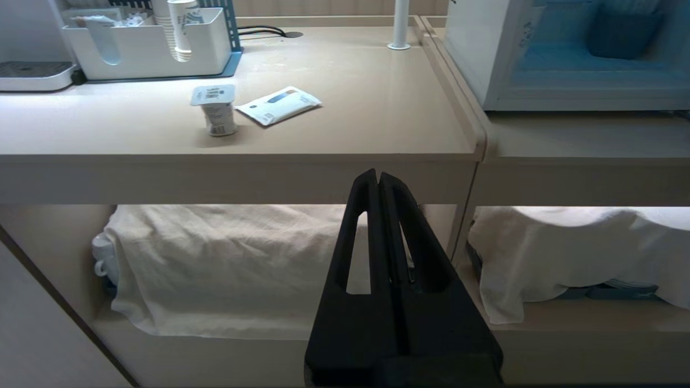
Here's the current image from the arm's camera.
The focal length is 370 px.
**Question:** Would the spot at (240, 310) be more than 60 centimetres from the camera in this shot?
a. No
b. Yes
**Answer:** b

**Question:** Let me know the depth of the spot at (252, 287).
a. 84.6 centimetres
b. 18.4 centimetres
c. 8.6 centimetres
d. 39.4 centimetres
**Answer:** a

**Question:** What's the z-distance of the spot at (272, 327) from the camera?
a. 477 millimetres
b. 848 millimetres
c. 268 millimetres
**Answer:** b

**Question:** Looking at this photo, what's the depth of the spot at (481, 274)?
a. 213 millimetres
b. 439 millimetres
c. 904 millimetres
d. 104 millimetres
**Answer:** c

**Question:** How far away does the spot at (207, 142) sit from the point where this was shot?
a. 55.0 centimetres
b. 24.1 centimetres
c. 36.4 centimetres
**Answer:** a

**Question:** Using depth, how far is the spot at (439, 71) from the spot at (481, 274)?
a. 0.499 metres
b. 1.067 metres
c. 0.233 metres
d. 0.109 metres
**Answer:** a

